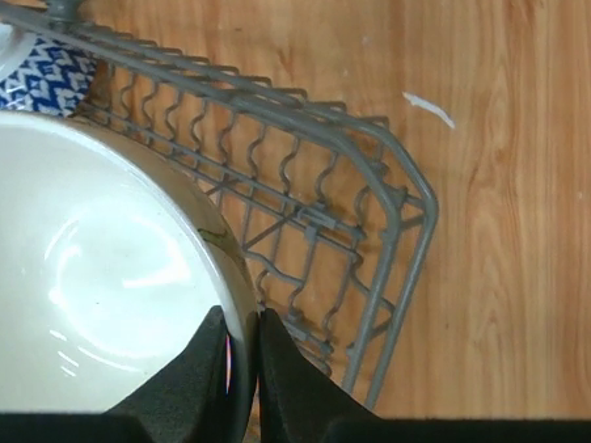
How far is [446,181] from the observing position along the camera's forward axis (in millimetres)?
312

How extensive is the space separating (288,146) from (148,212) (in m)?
0.211

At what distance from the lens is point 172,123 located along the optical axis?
1.421 ft

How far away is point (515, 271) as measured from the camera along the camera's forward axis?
0.298 m

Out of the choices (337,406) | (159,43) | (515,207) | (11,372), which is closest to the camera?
(337,406)

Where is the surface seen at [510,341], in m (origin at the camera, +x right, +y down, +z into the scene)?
(0.112, 0.063, 0.306)

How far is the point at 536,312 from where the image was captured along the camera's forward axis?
0.968 ft

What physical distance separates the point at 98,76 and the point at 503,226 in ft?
1.160

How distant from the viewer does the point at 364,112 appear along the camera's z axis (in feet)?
1.094

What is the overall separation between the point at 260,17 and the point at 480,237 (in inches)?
7.64

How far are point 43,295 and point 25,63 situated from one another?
0.297 metres

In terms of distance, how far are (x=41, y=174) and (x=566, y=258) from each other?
24.0cm

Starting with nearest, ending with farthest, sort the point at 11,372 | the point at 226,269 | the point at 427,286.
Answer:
the point at 226,269, the point at 11,372, the point at 427,286

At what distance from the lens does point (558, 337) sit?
291 millimetres

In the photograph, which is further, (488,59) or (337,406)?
(488,59)

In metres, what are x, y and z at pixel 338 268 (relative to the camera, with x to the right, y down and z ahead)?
(0.026, 0.030, 0.364)

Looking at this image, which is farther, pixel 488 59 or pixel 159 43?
pixel 159 43

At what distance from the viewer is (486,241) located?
0.304m

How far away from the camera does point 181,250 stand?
17.1 centimetres

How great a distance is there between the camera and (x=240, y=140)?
1.292ft

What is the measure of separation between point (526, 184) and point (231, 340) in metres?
0.217

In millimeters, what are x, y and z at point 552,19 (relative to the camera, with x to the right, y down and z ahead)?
(115, -91, 268)

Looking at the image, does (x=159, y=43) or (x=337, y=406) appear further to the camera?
(x=159, y=43)
